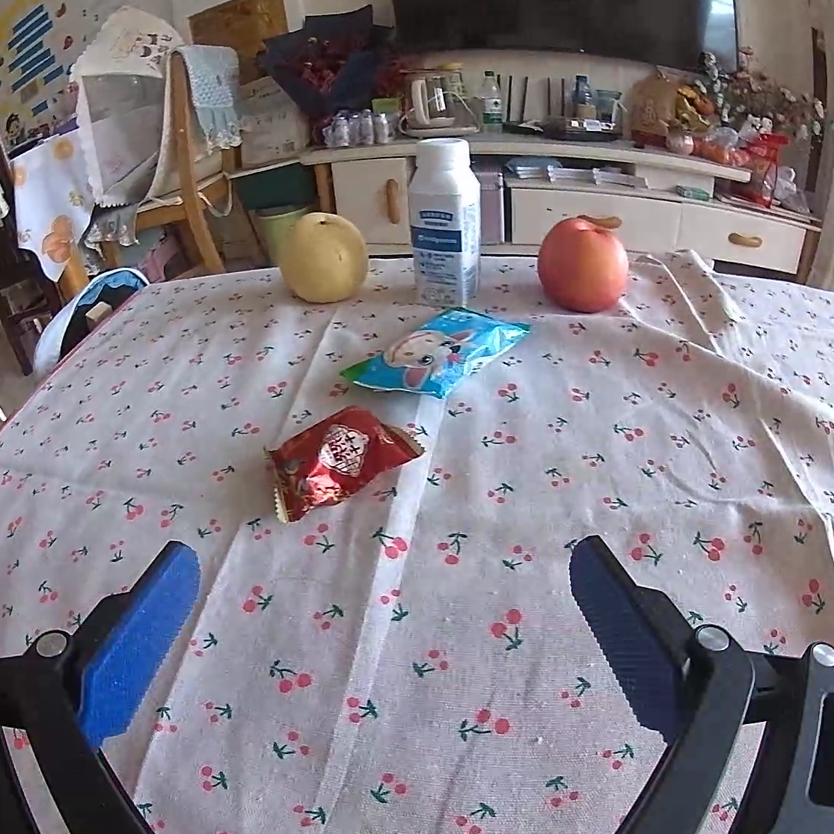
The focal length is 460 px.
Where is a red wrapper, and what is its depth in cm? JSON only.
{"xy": [337, 455], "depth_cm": 22.4}
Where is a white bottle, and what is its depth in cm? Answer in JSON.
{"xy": [445, 188], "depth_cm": 30.4}
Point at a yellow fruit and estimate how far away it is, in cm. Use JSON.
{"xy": [324, 256], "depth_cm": 36.3}
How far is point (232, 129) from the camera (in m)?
1.233
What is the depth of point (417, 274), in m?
0.360
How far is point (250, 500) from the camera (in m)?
0.234
